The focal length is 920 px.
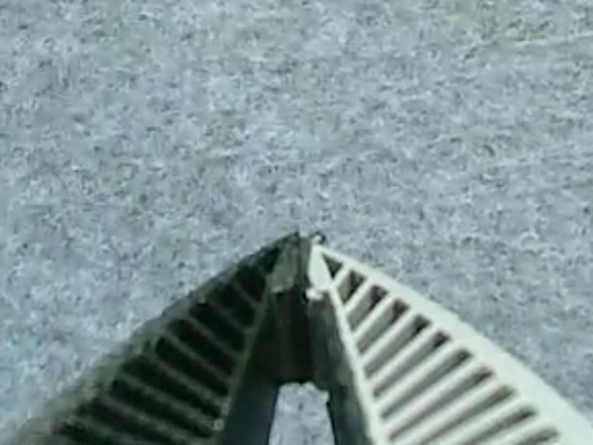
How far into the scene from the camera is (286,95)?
0.654ft

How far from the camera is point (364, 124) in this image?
193mm

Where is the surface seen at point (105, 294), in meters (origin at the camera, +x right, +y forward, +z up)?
(-0.039, 0.196, -0.014)

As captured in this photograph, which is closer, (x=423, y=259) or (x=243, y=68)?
(x=423, y=259)

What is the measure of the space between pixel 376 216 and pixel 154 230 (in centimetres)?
4.7

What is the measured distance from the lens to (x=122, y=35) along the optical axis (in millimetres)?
213

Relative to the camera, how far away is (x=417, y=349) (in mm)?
106

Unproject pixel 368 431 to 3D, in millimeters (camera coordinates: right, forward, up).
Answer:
(7, 97, -21)

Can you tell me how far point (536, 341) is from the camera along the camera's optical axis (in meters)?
0.174

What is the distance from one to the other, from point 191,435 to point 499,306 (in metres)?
0.094

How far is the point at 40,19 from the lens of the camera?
0.719ft

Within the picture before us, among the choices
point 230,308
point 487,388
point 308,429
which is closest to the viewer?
point 487,388

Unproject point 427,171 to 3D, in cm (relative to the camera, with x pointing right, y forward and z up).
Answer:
(2.7, 18.7, 1.0)

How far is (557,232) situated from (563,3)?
5.0 cm

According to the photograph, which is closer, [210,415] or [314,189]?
[210,415]

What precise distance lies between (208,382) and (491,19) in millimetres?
117

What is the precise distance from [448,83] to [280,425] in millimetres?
76

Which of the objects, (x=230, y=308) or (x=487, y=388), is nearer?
(x=487, y=388)

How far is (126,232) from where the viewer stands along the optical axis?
0.199m

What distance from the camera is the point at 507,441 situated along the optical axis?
3.63 inches

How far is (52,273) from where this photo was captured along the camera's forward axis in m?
0.200

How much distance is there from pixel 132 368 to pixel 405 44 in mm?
112

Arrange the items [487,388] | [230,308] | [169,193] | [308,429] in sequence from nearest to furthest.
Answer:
1. [487,388]
2. [230,308]
3. [308,429]
4. [169,193]
